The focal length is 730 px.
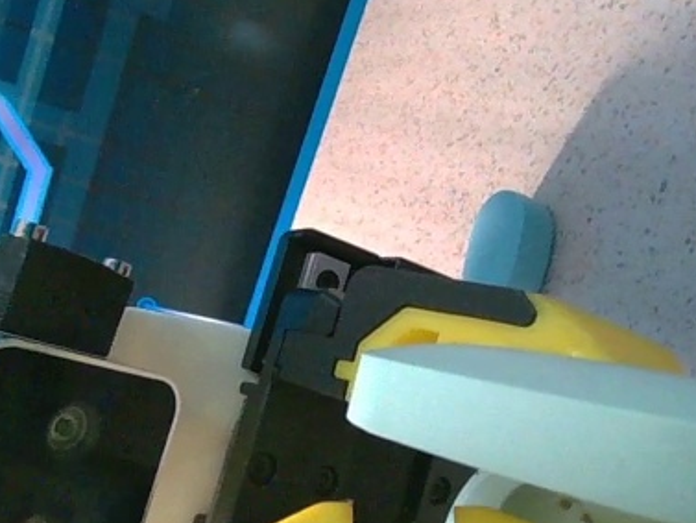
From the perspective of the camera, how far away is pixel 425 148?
1.585 ft

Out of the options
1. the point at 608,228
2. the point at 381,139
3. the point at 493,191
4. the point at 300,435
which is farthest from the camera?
the point at 381,139

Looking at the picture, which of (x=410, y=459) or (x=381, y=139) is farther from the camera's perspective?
(x=381, y=139)

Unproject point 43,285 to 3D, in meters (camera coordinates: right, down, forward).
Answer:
(-0.050, 0.004, 0.123)

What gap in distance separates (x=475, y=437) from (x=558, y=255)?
29.4 cm

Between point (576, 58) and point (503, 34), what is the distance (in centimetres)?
7.7

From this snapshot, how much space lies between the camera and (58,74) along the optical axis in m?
0.622

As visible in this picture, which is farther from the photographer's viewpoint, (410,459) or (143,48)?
(143,48)

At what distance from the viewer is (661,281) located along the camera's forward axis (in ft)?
0.936

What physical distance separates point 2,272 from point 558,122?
0.304m

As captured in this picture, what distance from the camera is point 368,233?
0.524 meters

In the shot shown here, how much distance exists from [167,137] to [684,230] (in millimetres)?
498

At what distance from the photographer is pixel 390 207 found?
1.657ft

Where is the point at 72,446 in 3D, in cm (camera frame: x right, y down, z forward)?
(-4.4, 3.0, 11.9)

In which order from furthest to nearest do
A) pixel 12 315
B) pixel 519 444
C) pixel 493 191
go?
1. pixel 493 191
2. pixel 12 315
3. pixel 519 444

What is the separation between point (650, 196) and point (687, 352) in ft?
0.234

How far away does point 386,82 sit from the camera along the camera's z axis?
0.563 m

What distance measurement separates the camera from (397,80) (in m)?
0.543

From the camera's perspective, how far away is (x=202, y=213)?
0.697 m

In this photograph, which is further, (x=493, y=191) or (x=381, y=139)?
(x=381, y=139)

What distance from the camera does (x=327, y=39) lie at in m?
0.705

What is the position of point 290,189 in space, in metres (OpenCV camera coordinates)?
(-0.055, -0.070, 0.717)

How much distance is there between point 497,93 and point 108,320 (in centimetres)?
33.7
